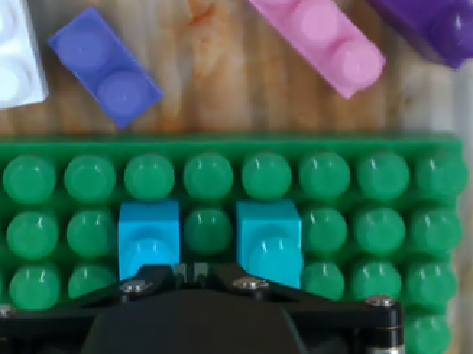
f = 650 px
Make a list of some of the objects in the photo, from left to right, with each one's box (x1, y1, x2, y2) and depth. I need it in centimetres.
1. dark purple lego brick: [48, 7, 162, 129]; 33.5 cm
2. light blue lego brick: [119, 199, 181, 280]; 33.3 cm
3. light blue lego brick: [236, 199, 304, 288]; 33.0 cm

